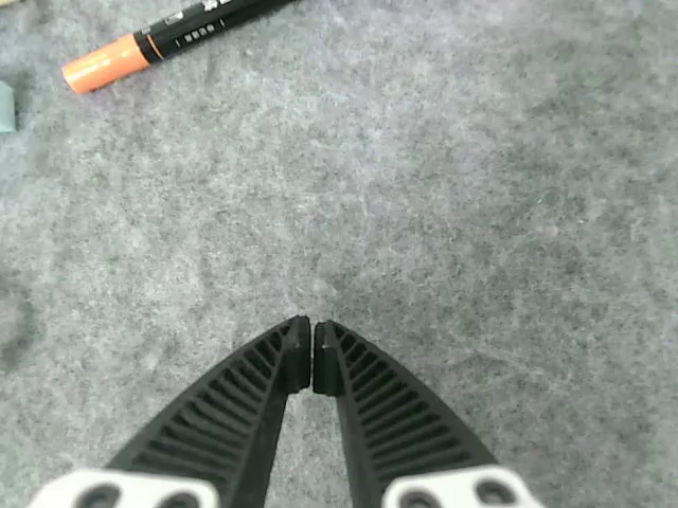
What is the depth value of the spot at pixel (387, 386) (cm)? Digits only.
10.2
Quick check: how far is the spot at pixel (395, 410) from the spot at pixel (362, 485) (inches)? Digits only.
0.7
